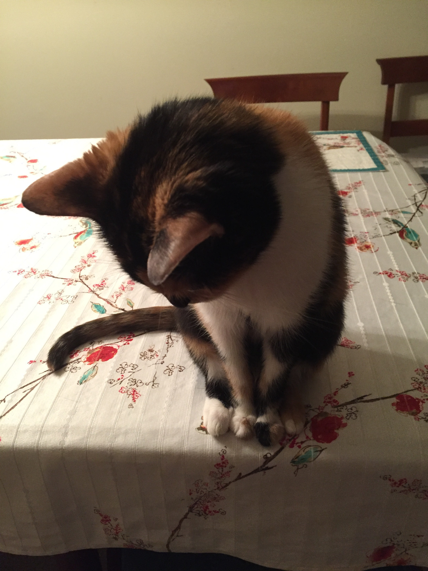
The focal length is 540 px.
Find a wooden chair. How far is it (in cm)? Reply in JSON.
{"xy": [282, 89], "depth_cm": 148.0}
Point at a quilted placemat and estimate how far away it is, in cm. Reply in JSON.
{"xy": [347, 151], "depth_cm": 130.7}
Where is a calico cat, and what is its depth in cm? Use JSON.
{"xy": [219, 249], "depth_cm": 54.0}
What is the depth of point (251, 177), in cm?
51.9
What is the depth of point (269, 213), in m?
0.55
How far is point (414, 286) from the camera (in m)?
0.84
